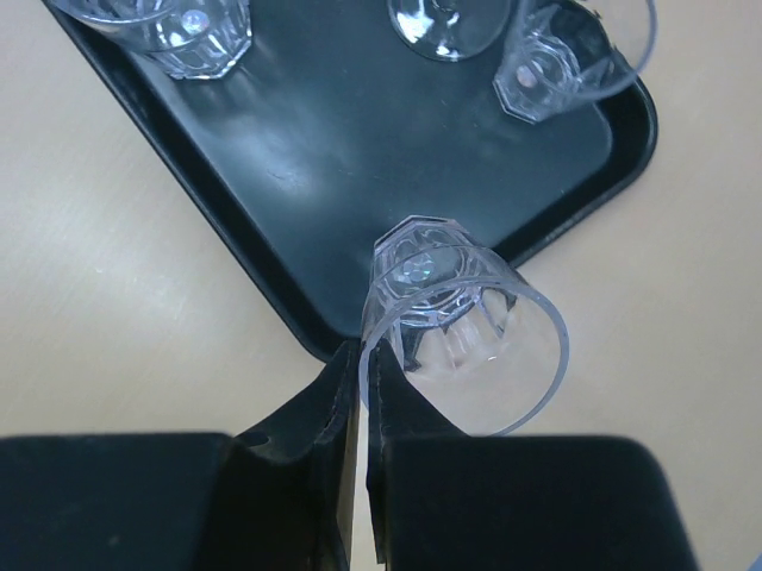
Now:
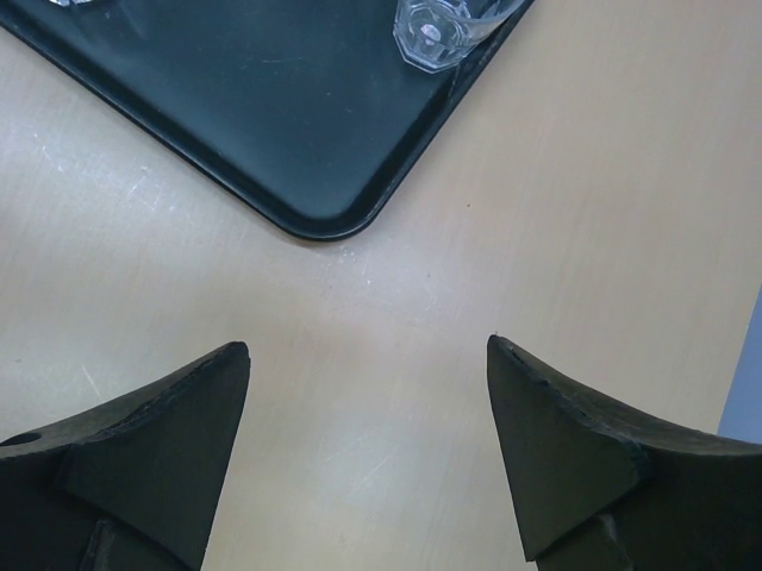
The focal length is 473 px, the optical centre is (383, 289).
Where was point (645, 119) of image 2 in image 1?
[713, 326]
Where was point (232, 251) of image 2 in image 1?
[257, 339]
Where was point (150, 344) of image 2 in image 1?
[163, 397]
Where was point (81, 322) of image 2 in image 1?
[112, 360]
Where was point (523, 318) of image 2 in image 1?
hidden
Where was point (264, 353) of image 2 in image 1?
hidden
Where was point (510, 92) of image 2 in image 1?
[575, 261]
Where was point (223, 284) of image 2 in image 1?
[240, 365]
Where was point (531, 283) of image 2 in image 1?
hidden
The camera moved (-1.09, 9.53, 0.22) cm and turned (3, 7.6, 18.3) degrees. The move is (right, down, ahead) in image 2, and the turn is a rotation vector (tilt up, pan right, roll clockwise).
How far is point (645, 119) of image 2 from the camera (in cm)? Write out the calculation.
Same point in image 1: (713, 326)
Lens distortion: small
With the camera's turn undone = (713, 326) rotated by (-3, -7.6, -18.3) degrees = (627, 259)
Shift in y = 259 - 119 = 140 px
Pixels from centre = 259 - 289 = -30 px
Depth = (focal length × move down - pixels from centre × move ahead) / shift = (473 × 9.53 - (-30) × 0.22) / 140 = (4507.69 - (-6.6)) / 140 = 4514.29 / 140 = 32.2 cm
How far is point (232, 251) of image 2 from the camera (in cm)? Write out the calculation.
Same point in image 1: (257, 339)
Lens distortion: small
With the camera's turn undone = (257, 339) rotated by (-3, -7.6, -18.3) degrees = (214, 416)
Shift in y = 416 - 251 = 165 px
Pixels from centre = 416 - 289 = 127 px
Depth = (focal length × move down - pixels from centre × move ahead) / shift = (473 × 9.53 - 127 × 0.22) / 165 = (4507.69 - 27.94) / 165 = 4479.75 / 165 = 27.1 cm
